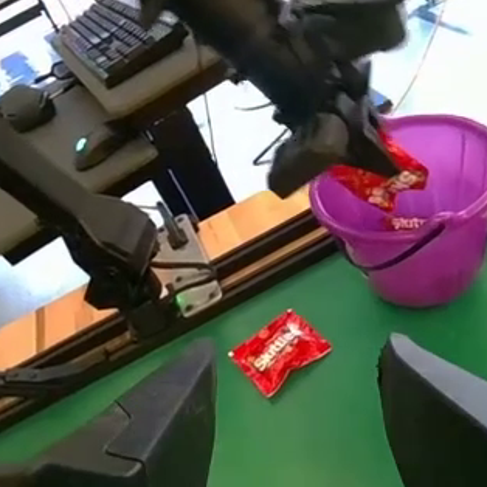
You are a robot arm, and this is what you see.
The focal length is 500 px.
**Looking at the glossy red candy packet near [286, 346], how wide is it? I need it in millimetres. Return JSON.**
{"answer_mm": 82}

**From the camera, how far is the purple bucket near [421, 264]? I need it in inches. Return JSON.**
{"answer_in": 16.3}

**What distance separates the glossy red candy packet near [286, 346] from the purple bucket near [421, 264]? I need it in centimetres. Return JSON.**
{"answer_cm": 16.3}

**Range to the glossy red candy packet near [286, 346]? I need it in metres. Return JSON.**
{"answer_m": 0.508}

